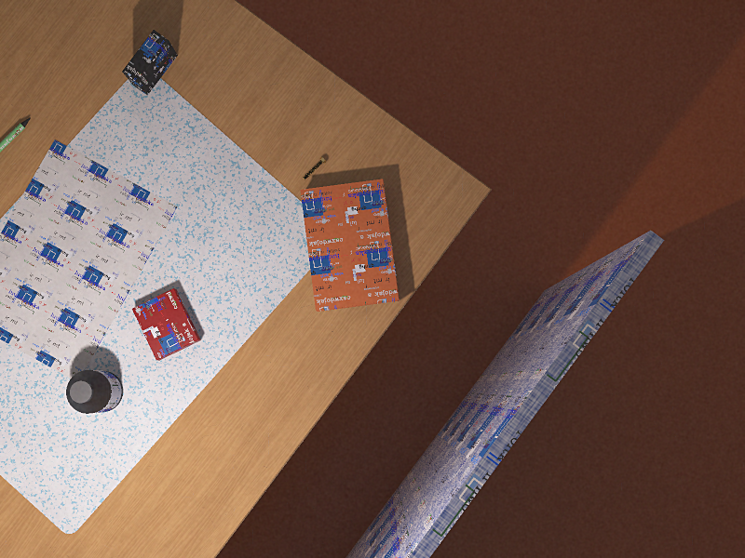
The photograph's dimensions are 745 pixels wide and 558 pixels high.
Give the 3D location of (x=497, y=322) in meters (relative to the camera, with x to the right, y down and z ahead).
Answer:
(0.245, 0.085, 2.645)

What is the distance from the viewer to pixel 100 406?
1.878 metres

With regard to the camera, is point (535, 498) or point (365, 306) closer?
point (365, 306)

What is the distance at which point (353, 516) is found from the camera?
2616mm

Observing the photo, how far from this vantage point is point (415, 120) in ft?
8.781

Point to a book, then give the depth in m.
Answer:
(349, 245), 1.971 m

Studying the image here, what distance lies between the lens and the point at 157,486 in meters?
1.976

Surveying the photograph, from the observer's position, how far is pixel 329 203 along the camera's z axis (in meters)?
1.976

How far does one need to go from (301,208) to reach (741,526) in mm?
1173

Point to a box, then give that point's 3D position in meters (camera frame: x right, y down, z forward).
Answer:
(150,62), at (-0.317, -0.309, 1.934)

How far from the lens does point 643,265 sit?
162.0 cm

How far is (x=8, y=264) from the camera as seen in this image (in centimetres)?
200.2

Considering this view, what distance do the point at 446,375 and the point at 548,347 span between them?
0.854 m

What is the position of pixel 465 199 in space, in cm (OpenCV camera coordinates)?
(13.7, -11.8, 200.9)

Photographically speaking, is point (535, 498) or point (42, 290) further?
point (535, 498)

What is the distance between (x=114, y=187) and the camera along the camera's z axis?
2010 millimetres

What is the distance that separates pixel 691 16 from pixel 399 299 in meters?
1.086

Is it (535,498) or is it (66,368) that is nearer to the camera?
(66,368)

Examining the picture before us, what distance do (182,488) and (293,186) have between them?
1.552 feet
